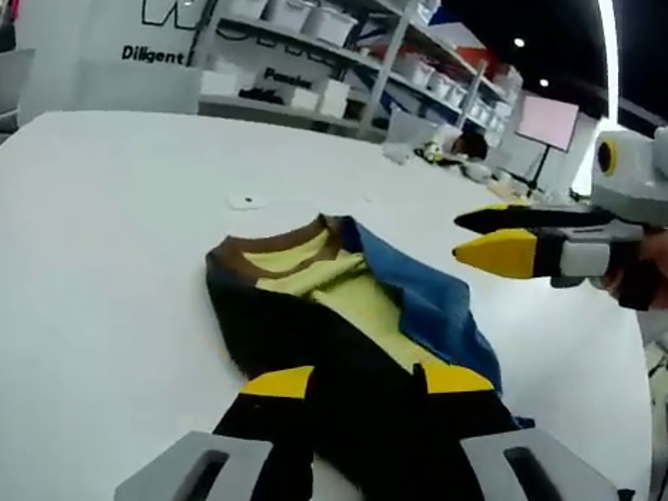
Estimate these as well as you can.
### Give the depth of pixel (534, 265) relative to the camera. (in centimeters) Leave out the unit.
14.5

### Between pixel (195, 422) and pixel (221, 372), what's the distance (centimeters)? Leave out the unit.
4.0

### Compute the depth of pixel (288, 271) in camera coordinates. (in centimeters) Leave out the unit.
27.5

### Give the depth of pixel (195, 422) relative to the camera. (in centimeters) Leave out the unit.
13.3

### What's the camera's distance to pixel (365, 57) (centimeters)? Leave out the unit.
208.8

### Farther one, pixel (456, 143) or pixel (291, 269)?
pixel (456, 143)

